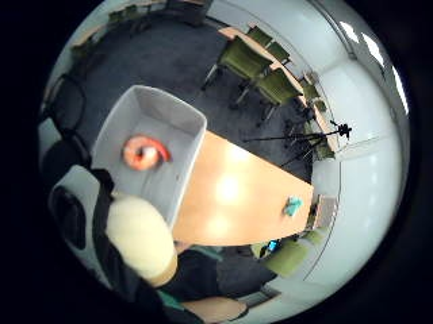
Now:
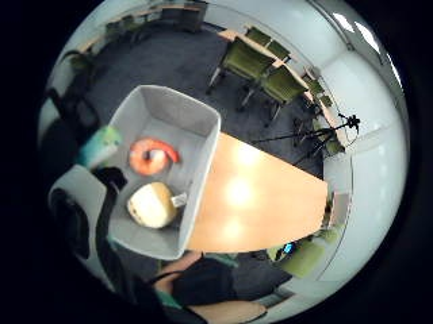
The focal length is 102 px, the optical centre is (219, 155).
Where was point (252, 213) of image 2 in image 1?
[235, 210]
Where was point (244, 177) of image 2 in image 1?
[229, 176]
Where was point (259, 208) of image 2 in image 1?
[241, 205]
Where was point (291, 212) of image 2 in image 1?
[274, 211]
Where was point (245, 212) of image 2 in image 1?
[228, 208]
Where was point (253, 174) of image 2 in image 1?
[238, 174]
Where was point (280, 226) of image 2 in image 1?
[262, 223]
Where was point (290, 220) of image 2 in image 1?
[272, 219]
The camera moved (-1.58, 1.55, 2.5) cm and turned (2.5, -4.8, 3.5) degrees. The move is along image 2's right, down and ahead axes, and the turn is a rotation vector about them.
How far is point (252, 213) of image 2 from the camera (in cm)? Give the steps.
Match in image 1: (235, 210)
Lens distortion: too large to triangulate
Depth ≈ 36.6 cm
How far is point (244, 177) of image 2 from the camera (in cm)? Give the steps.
Match in image 1: (229, 176)
Lens distortion: small
Corrected for the turn = (229, 176) rotated by (-2.5, 4.8, -3.5) degrees = (239, 180)
Disparity in x = 239 − 244 = -5 px, too small to triangulate
Depth ≈ 38.3 cm
